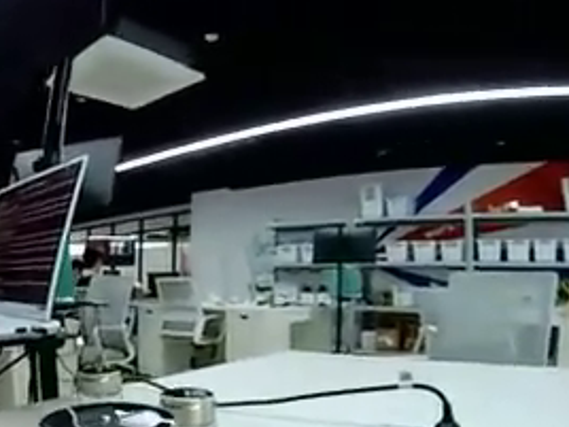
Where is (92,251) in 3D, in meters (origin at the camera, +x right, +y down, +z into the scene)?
(-2.326, 0.398, 5.089)

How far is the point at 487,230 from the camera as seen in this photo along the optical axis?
467.2 centimetres

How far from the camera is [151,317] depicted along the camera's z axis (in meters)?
3.766

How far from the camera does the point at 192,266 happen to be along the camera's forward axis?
5587 mm

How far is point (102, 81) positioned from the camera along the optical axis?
318.0 centimetres

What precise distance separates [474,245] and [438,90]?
6.091ft

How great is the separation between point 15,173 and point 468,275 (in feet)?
6.460

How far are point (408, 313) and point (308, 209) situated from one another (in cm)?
173.5

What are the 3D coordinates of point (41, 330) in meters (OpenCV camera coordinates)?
(-0.314, 0.139, 0.503)

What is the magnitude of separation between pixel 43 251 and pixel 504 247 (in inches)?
188.35

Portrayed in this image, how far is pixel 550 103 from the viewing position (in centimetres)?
391.3

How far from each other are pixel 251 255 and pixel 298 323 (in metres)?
1.736

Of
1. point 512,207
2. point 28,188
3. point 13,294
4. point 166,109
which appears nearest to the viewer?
point 13,294

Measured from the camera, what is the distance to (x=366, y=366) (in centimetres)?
96.8

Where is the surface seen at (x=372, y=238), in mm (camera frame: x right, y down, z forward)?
(794, 218, 4006)

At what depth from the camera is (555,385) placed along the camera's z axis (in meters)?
0.690

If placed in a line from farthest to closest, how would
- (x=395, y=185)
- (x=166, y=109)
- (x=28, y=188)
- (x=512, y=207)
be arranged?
(x=395, y=185) > (x=512, y=207) > (x=166, y=109) > (x=28, y=188)

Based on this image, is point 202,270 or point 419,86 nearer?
point 419,86

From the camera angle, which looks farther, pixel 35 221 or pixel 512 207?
pixel 512 207

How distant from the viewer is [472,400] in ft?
2.028

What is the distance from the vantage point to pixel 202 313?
3560 millimetres

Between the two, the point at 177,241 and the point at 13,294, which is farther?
the point at 177,241

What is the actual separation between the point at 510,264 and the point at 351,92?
246.7 cm
